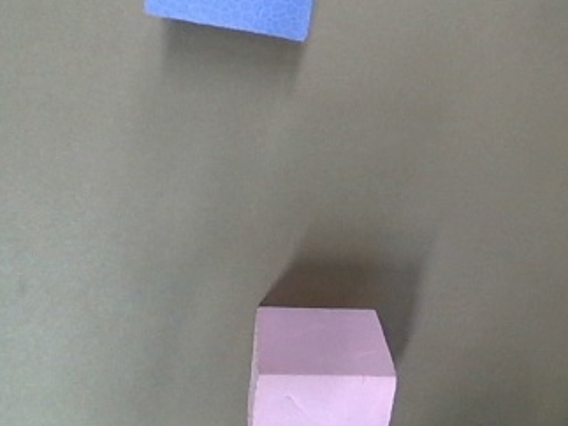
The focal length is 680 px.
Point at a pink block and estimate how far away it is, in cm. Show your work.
Pixel: (324, 374)
Opposite edges: (251, 393), (393, 398)
Apparent size = √((393 - 251)² + (398 - 393)²) = 142 px
Real size ≈ 6.4 cm
Distance from the camera = focal length × real size / apparent size = 680 × 6.4 / 142 = 30.6 cm
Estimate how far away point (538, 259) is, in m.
0.36
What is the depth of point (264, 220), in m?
0.34
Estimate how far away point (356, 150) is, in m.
0.33
